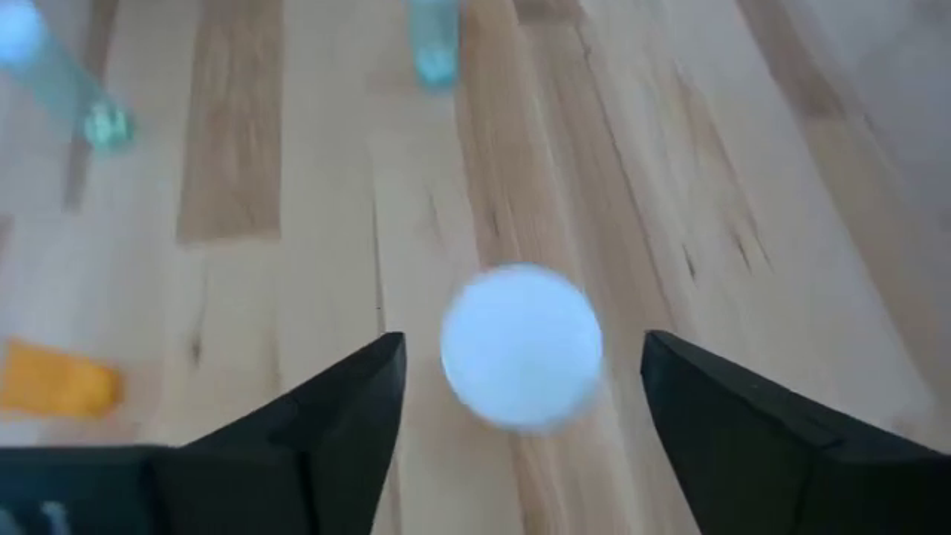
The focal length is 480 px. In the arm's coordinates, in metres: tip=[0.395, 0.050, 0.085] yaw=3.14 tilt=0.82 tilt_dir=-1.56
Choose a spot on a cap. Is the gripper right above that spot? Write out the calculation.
Cap: at (522, 344)
Going straight down, the gripper lands at: (522, 375)
Offset right in the image ≈ 0.000 m
Offset up in the image ≈ 0.008 m
Image right, in the arm's axes = (cos(yaw), sin(yaw)) = (cos(3.14), sin(3.14)) = (-1.000, 0.002)
Image up, in the arm's axes = (-sin(yaw), cos(yaw)) = (-0.002, -1.000)
Move = offset right × image right + offset up × image up = 0.000 × (-1.000, 0.002) + 0.008 × (-0.002, -1.000) = (0.000, -0.008) m
New position = tip + move = (0.395, 0.050) + (0.000, -0.008) = (0.395, 0.042) m
Length of the move = √(0.000² + (-0.008)²) = 0.008 m
Lined up (within 0.02 m)? 0.008 < 0.02, so yes
